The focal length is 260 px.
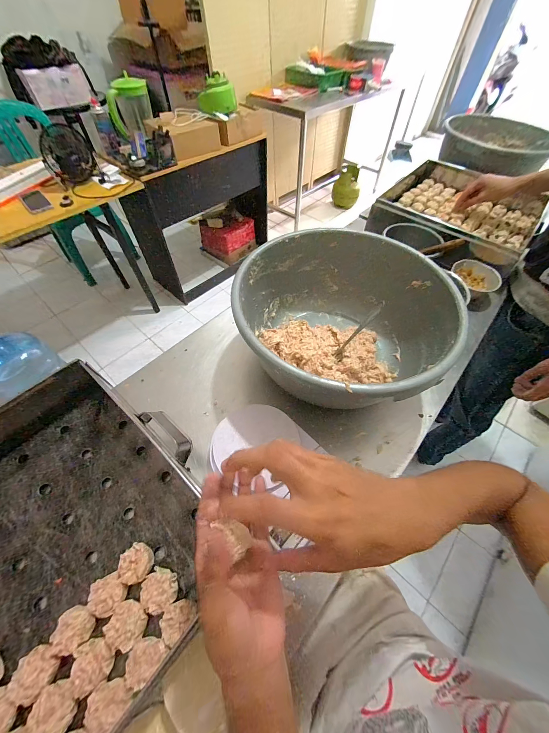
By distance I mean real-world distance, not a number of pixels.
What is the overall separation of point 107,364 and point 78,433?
4.280 feet

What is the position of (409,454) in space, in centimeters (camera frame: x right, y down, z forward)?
(23.4, 15.3, 45.4)

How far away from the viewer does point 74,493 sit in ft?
1.317

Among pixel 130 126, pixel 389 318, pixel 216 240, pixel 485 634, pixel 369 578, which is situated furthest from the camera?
pixel 216 240

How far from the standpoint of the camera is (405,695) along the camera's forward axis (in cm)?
33.6

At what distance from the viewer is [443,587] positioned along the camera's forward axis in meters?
0.993

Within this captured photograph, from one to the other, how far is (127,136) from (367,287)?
53.79 inches

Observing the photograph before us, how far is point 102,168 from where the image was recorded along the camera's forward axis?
1.255 meters

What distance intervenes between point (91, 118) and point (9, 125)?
1058 millimetres

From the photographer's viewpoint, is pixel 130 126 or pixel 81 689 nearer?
pixel 81 689

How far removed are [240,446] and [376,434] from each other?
245 millimetres

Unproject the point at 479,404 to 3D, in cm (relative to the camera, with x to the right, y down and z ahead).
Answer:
(68.9, 12.8, 88.0)

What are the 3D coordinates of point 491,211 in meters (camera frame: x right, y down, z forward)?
(0.770, -0.550, 0.928)

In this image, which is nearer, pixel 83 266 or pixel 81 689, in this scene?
pixel 81 689

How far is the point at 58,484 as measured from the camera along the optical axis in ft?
1.341

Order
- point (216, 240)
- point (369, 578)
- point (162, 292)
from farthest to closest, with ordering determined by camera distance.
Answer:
point (216, 240) > point (162, 292) > point (369, 578)

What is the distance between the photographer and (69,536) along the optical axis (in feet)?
1.222

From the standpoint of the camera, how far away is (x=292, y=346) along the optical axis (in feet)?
1.684

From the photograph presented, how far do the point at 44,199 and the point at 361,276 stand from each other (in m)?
1.398

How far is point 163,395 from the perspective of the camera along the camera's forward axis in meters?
0.507

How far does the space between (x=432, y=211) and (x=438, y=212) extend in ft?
0.119

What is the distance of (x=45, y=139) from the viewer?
1072mm
